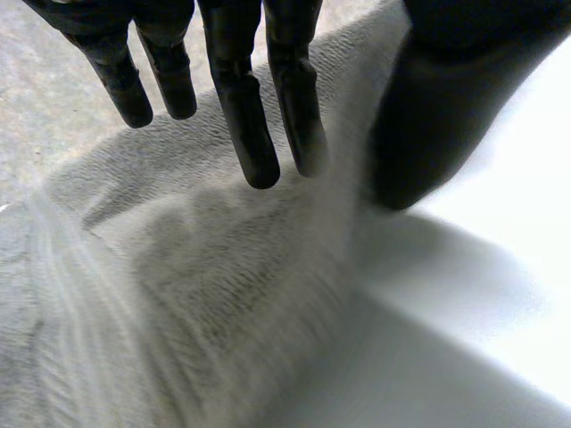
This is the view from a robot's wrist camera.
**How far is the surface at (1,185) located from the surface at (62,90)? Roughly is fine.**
Taking depth into account, the surface at (1,185) and the surface at (62,90) are 7 inches apart.

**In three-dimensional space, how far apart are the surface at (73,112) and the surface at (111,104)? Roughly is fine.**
The surface at (111,104) lies at a distance from the surface at (73,112) of about 2 inches.

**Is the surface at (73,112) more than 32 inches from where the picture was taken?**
no

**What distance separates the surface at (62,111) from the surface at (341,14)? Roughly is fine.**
The estimated distance from the surface at (341,14) to the surface at (62,111) is 23 inches.

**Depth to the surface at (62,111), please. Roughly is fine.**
The z-distance from the camera to the surface at (62,111) is 21 inches.

